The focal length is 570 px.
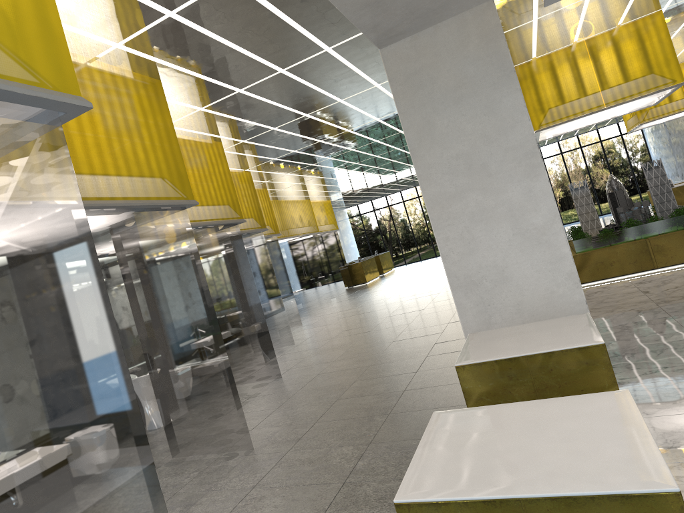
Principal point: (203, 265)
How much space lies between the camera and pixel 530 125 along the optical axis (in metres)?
7.84

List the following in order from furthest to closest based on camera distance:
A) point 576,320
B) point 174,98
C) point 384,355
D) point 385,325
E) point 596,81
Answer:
1. point 385,325
2. point 596,81
3. point 384,355
4. point 174,98
5. point 576,320

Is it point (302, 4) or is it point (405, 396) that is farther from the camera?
point (405, 396)

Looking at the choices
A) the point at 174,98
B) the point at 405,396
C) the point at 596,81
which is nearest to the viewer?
the point at 405,396

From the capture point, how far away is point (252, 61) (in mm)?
9215

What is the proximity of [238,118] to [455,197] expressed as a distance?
216 inches

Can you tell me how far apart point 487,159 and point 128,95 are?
17.0ft

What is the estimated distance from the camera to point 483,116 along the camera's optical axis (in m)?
8.11

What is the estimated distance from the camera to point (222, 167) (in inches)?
536

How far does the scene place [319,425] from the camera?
355 inches

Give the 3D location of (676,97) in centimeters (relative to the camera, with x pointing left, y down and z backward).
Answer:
(-1779, -629, -2142)

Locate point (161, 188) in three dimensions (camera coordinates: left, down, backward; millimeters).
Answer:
(592, -1098, -8186)

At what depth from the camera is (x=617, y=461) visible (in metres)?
2.92

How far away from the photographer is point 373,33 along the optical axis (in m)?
7.96

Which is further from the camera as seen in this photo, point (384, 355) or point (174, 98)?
point (384, 355)

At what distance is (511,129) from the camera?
26.1 feet

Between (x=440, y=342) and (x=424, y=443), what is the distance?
9.61 meters

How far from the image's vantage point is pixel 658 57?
13166 millimetres

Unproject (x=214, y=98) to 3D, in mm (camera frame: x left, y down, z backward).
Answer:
(-207, -3080, -10534)

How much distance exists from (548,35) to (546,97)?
7.30 feet

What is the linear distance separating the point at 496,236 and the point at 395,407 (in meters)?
2.98

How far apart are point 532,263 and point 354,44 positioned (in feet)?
15.1

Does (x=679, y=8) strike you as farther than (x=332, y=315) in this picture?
No
